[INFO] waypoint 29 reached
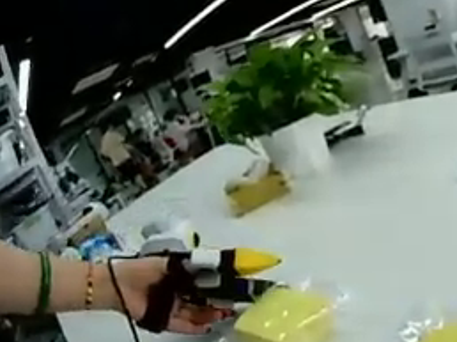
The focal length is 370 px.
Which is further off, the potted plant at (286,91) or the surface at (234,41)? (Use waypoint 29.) The surface at (234,41).
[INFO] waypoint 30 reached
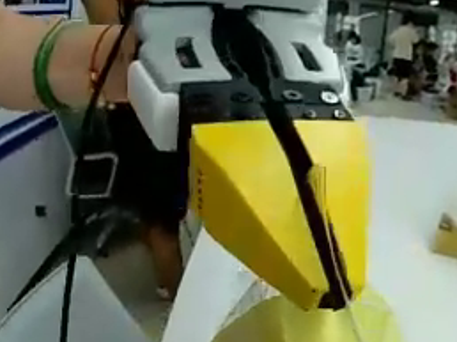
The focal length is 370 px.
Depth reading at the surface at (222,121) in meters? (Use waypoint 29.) 0.90 m.
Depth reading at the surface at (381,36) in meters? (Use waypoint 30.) 5.47 m.
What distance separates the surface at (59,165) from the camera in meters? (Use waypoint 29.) 5.67 m.
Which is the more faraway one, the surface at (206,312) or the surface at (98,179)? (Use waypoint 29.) The surface at (98,179).
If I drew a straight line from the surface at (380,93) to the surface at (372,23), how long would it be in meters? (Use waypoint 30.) 1.22 m.
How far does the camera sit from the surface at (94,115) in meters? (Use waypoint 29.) 6.09 m.
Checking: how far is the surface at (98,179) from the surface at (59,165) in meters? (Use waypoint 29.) 0.72 m.
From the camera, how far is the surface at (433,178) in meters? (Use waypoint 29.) 0.54 m.
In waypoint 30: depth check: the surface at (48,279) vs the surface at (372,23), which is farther The surface at (372,23).
